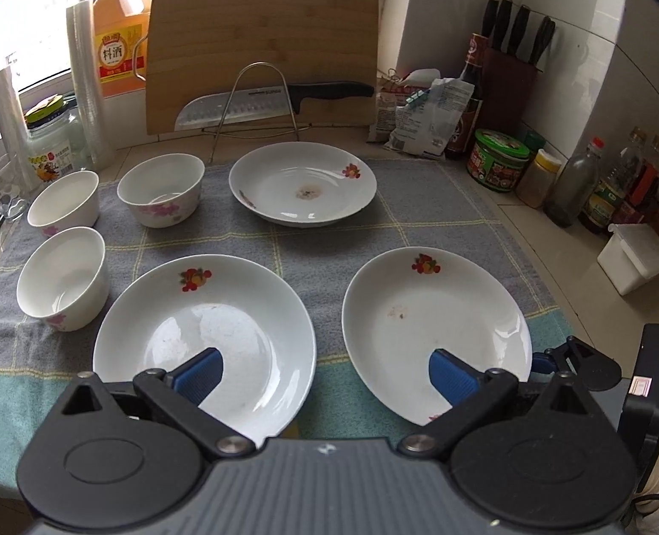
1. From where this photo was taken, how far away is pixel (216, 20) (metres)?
0.336 m.
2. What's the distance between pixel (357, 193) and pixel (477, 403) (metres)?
0.343 m.
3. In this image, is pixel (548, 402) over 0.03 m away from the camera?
Yep.
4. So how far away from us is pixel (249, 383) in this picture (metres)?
0.230 m.
